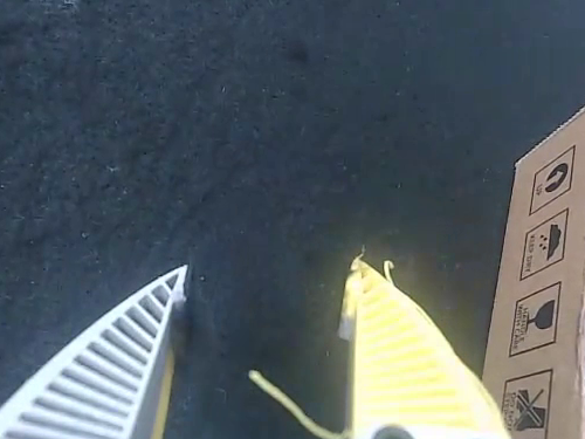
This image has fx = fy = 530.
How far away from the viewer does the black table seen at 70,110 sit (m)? approximately 0.200 meters
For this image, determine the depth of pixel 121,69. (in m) approximately 0.214 meters
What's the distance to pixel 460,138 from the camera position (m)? approximately 0.250 meters
